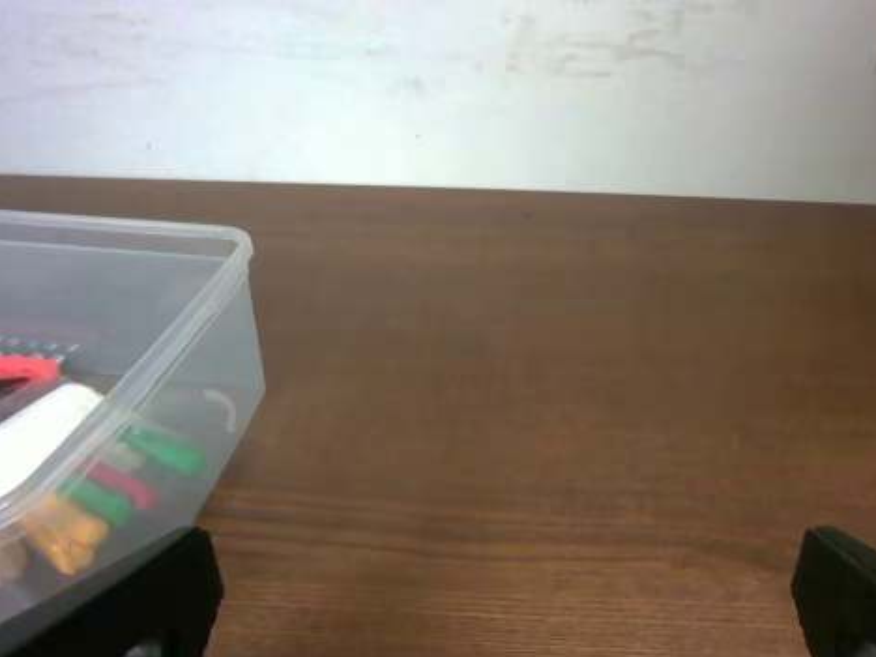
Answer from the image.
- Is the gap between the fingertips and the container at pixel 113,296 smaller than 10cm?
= No.
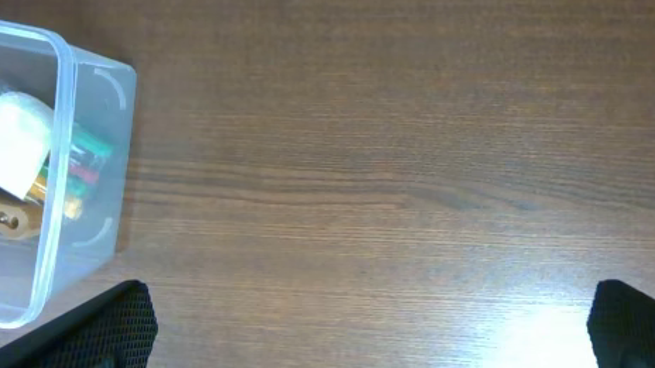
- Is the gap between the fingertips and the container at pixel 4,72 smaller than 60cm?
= Yes.
